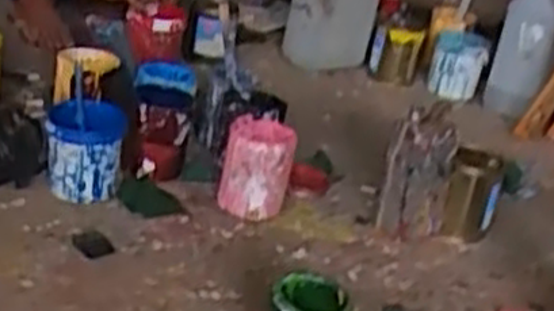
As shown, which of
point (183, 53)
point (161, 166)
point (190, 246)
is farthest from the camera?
point (183, 53)

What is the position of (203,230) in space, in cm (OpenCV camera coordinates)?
(-10.8, 11.1, 143.2)

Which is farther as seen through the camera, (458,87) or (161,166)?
(458,87)

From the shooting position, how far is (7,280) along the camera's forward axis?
1.236m

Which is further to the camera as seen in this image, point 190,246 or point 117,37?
point 117,37

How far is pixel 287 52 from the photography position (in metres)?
2.095

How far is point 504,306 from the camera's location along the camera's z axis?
4.447 feet

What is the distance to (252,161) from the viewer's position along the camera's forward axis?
1.449m

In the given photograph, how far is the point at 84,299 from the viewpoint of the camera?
4.073 feet

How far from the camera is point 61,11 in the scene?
1.877 m

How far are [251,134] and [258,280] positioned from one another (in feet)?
0.767

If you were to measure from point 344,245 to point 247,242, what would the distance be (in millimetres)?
150

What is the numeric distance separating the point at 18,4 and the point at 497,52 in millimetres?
958

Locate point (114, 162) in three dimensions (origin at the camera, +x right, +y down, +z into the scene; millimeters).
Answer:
(-240, 11, 1429)

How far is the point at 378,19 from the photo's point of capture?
2.050 meters

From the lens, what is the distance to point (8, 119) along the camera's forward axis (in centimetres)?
144.7

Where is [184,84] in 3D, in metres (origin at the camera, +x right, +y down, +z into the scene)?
(-0.154, -0.118, 1.628)

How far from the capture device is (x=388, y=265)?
1.437 m

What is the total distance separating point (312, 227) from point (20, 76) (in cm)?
64.7

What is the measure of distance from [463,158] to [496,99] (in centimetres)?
57.4

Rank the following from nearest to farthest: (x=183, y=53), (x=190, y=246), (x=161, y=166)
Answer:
(x=190, y=246), (x=161, y=166), (x=183, y=53)

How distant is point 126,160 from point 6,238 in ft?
0.807

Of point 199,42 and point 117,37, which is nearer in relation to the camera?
point 117,37
